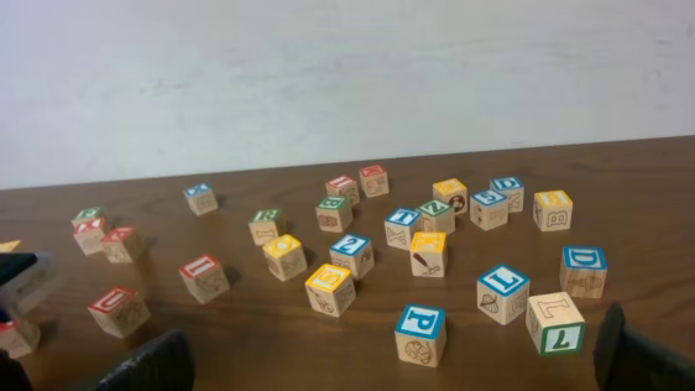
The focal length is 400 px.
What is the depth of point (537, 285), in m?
0.35
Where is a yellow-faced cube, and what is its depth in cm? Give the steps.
Position in the image: (330, 283)
Opposite edges: (314, 272), (347, 306)
Size in pixels = √((347 - 314)² + (306 - 272)²) = 47 px
Real size ≈ 4.0 cm
Depth = focal length × real size / size in pixels = 400 × 4.0 / 47 = 34.0 cm
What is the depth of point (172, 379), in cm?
8.5
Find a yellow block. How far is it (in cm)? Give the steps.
Position in the image: (285, 243)
Opposite edges: (267, 252), (295, 239)
Size in pixels = √((295 - 267)² + (252 - 239)²) = 31 px
Real size ≈ 2.9 cm
Depth = focal length × real size / size in pixels = 400 × 2.9 / 31 = 37.4 cm
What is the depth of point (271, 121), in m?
0.61
